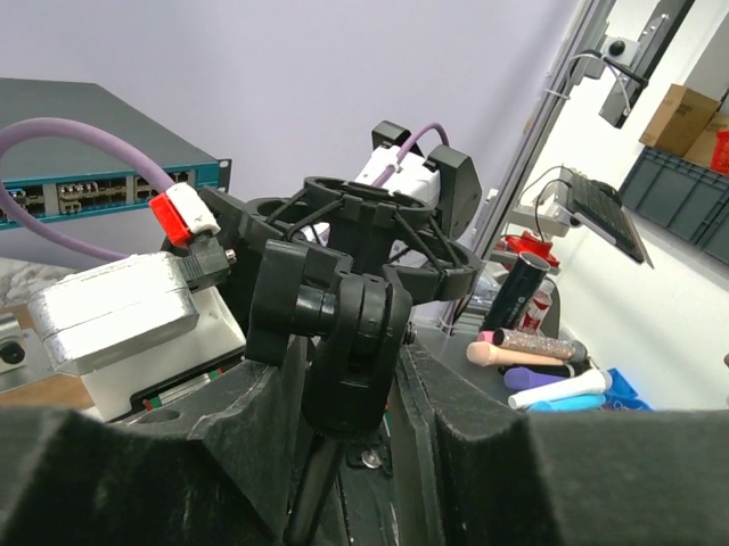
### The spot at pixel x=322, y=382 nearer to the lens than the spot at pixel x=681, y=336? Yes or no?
Yes.

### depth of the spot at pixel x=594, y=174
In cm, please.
283.5 cm, roughly.

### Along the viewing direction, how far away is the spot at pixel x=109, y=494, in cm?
That's 3.0 cm.

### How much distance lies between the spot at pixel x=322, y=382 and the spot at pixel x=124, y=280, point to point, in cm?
Close to 9.7 cm.

